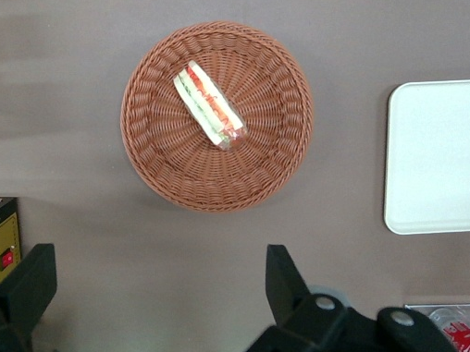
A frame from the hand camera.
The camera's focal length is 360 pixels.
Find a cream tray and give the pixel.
x=438, y=158
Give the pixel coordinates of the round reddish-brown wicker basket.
x=160, y=158
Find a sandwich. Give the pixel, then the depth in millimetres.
x=208, y=105, 501 millimetres
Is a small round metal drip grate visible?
no
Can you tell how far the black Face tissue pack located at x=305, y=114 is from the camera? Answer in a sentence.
I'd need a view that shows the black Face tissue pack, and this one doesn't.
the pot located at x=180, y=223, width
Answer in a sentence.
The camera can't see the pot from here.
